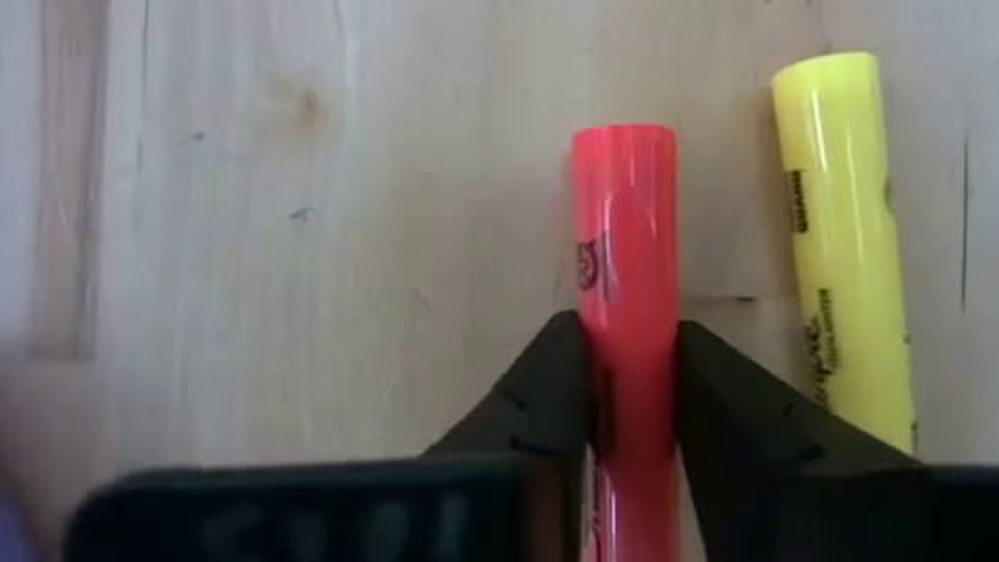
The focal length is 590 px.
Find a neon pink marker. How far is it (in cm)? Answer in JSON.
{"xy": [622, 255], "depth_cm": 9.2}
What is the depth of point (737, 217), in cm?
11.4
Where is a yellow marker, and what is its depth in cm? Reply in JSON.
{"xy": [846, 255], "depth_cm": 10.2}
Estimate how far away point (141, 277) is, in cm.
10.1
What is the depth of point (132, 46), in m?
0.10
